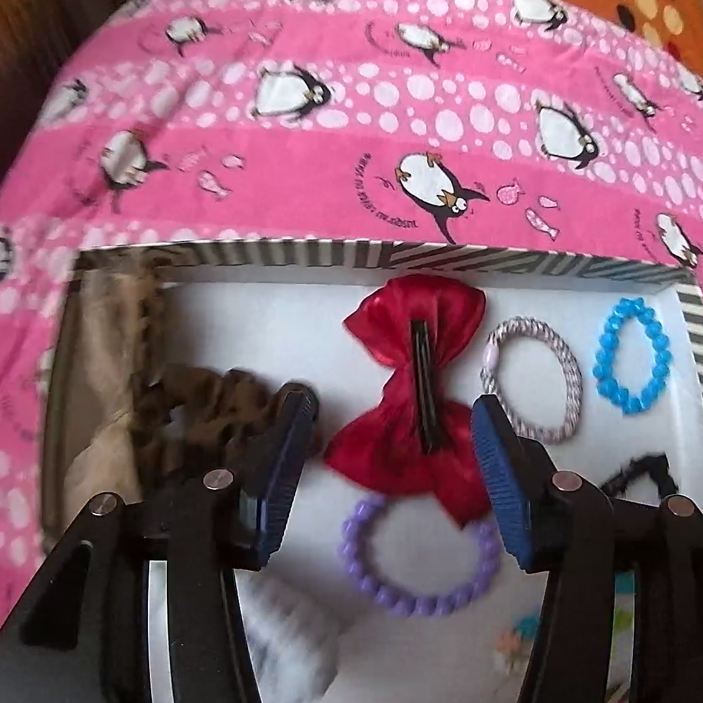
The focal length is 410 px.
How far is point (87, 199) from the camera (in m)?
0.190
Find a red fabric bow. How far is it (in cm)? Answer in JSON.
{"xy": [378, 449], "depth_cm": 15.3}
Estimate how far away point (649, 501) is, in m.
0.171
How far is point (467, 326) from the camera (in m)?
0.184
